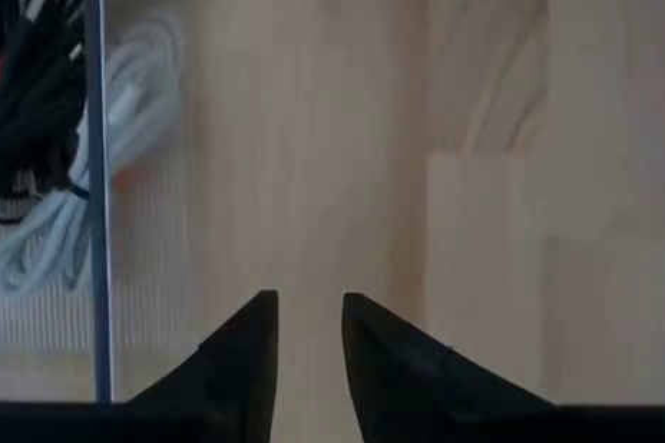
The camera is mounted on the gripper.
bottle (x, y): not in the image
pixel of the white coil: (122, 105)
